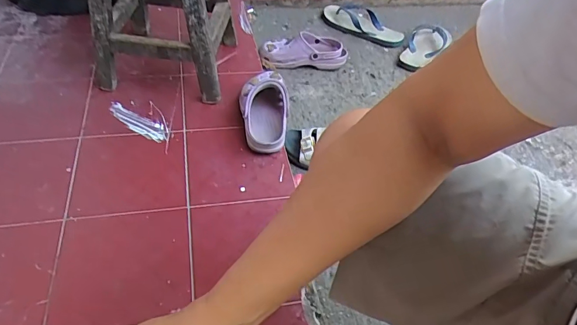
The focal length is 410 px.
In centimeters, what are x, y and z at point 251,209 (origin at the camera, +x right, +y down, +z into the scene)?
(-6.6, 8.5, 74.4)

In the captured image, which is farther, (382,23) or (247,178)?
(382,23)

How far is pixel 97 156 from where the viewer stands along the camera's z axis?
824 millimetres

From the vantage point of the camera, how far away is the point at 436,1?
1466 mm

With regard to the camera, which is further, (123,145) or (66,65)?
(66,65)

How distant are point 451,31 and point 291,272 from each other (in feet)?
4.065

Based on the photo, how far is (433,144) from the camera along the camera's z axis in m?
0.313

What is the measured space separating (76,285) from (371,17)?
113.2 centimetres

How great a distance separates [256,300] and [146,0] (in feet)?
3.506

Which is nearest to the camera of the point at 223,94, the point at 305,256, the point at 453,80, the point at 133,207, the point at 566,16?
the point at 566,16

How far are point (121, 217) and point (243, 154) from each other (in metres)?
0.260

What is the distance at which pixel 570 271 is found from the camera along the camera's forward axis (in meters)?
0.342

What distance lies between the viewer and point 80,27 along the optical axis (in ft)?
3.970

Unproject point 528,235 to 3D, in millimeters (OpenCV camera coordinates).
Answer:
(207, 63, 353)

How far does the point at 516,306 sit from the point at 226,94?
2.629ft

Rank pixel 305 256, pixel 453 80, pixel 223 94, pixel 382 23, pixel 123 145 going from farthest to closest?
pixel 382 23 → pixel 223 94 → pixel 123 145 → pixel 305 256 → pixel 453 80

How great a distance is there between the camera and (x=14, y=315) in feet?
1.926

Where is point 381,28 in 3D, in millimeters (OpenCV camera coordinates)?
(297, -427, 1304)

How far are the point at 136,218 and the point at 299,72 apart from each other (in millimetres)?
618

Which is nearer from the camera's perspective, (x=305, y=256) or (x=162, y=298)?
(x=305, y=256)

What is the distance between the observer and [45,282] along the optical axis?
627mm

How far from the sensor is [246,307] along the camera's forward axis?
1.116ft

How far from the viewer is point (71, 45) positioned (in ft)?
3.759
